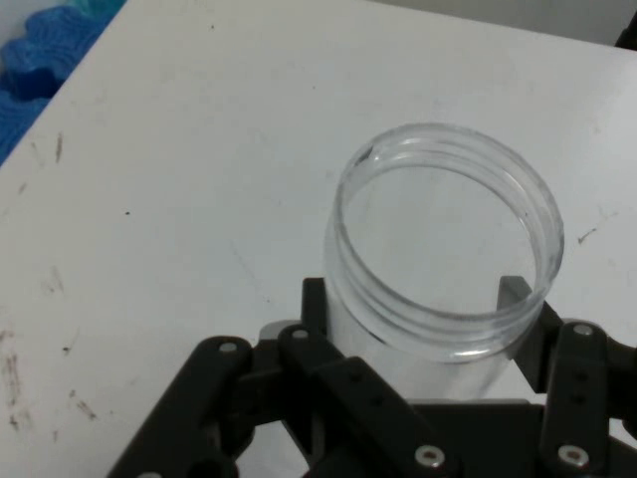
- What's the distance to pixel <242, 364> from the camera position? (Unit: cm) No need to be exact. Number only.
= 14
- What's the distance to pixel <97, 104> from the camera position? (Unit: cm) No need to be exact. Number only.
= 53
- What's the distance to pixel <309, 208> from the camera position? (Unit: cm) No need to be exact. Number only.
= 47
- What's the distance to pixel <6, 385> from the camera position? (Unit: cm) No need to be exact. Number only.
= 37
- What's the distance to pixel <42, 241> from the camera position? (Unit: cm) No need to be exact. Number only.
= 44
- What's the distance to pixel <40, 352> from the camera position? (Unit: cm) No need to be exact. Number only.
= 39
